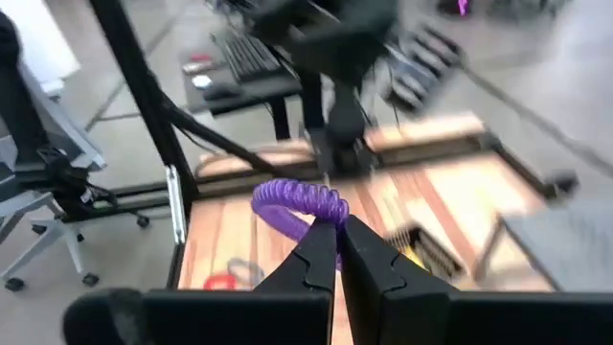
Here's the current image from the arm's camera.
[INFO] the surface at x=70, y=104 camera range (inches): 127.4
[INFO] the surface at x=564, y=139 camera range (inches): 84.2
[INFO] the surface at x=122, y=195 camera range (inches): 28.4
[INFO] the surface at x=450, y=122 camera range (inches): 33.3
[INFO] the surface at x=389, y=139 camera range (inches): 31.7
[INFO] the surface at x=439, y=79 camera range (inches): 8.9
